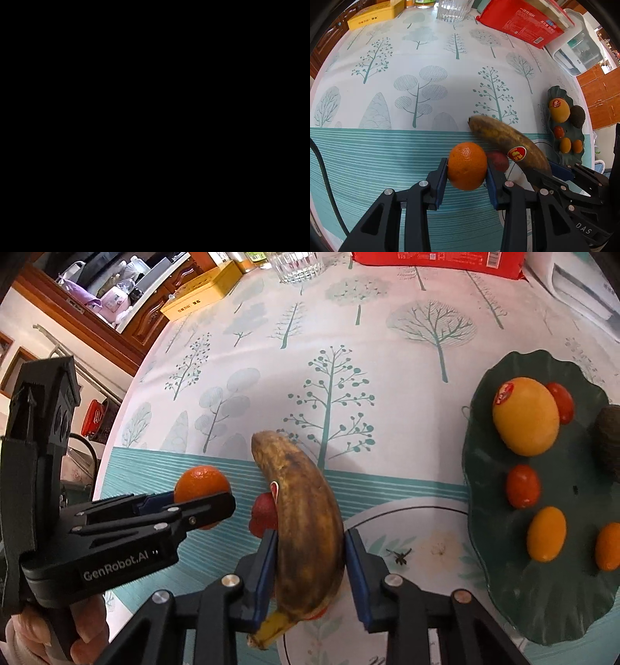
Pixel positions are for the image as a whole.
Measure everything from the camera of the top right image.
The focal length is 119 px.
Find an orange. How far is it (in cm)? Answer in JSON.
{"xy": [467, 165], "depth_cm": 9.5}
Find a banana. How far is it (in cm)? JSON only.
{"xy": [500, 135], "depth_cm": 13.6}
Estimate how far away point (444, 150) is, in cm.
15.0
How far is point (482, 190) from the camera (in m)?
0.152
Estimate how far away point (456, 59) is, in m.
0.186
